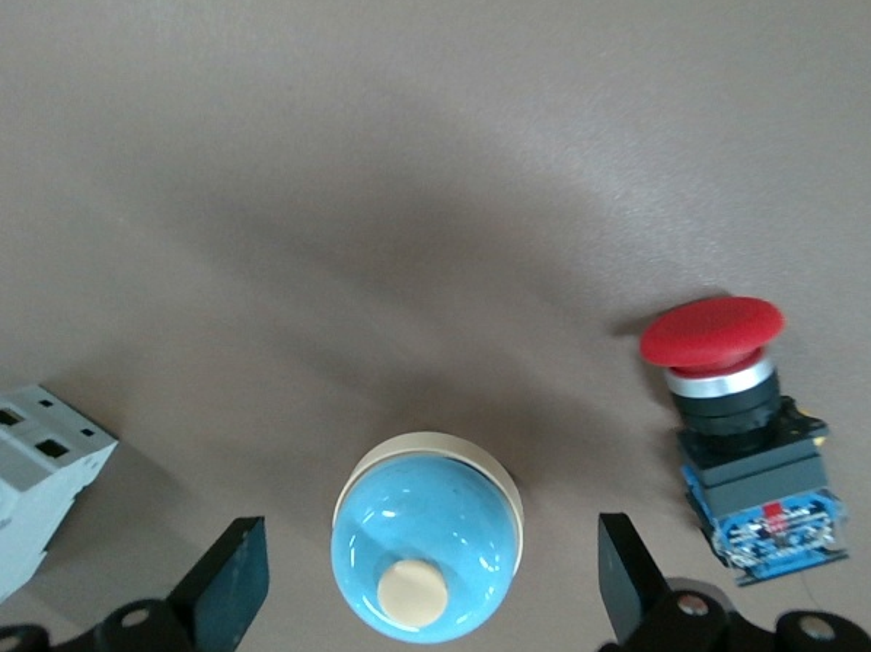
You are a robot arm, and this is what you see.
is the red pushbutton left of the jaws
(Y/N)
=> N.
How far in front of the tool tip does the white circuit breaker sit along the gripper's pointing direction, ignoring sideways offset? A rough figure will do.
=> Approx. 0.02 metres.
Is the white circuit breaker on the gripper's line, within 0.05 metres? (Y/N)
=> N.
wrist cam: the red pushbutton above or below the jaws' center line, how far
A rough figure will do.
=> 0.06 metres up.
